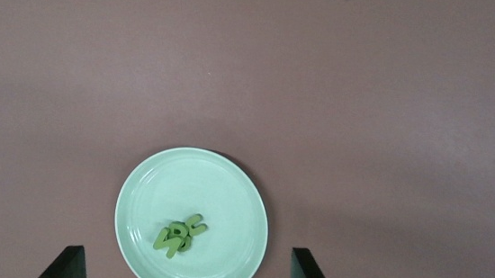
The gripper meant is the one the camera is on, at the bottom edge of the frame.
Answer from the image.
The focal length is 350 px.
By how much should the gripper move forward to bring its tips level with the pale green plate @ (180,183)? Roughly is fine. roughly 0.30 m
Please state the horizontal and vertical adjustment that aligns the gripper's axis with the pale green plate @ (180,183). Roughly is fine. left 0.03 m; down 0.03 m
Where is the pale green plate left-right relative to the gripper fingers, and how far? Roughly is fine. left 0.03 m
